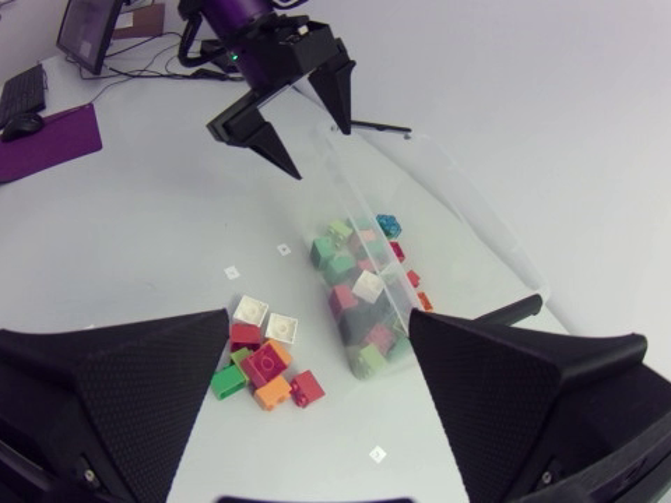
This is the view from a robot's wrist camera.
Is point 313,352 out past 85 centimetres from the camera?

no

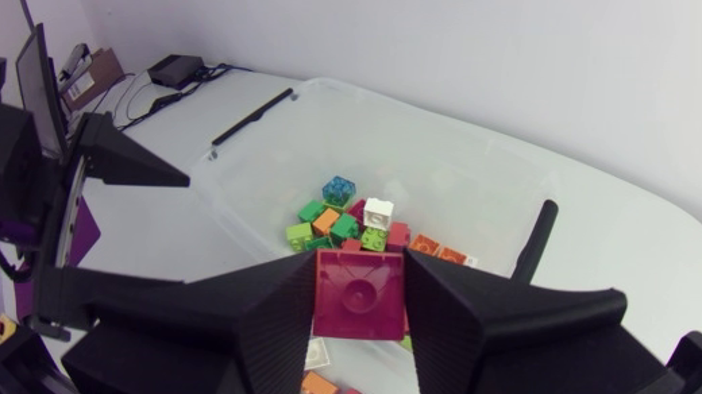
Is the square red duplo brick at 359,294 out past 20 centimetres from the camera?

no

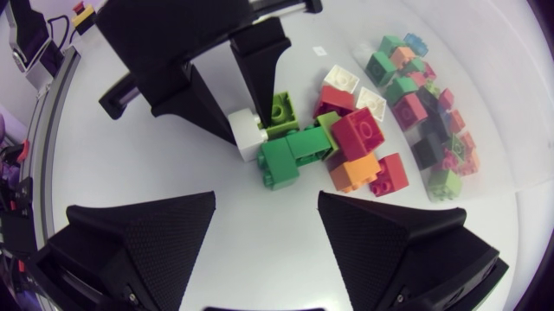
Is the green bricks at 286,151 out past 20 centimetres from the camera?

no

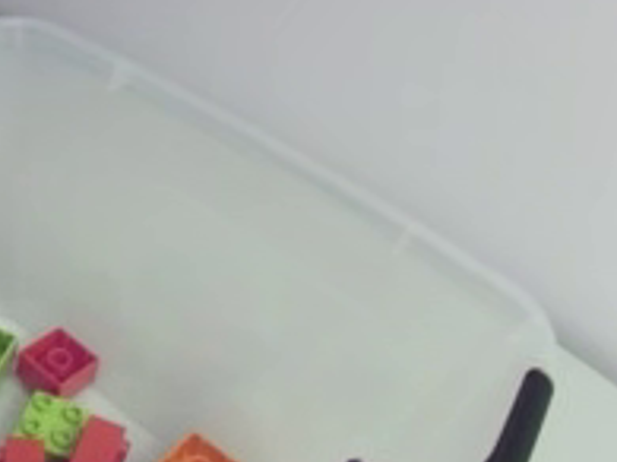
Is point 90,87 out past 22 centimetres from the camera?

yes

